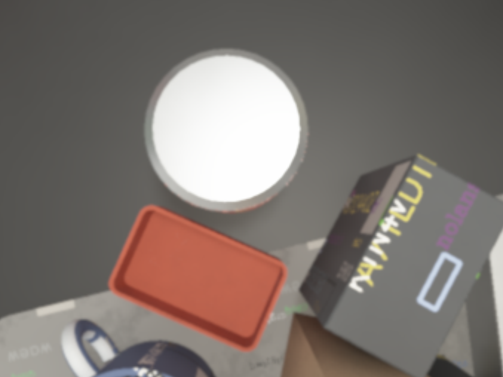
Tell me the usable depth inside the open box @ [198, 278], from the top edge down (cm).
3.0
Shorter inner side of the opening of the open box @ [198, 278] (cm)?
4.7
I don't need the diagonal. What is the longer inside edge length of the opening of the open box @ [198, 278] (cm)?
8.2
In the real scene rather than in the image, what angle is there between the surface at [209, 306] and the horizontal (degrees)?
0
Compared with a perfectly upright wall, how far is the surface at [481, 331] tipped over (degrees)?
0
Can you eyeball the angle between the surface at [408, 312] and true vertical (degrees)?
90
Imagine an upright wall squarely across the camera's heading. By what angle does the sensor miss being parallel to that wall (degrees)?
87
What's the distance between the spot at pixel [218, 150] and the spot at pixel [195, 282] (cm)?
13.6
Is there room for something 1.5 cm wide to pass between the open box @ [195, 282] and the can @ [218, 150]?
No.
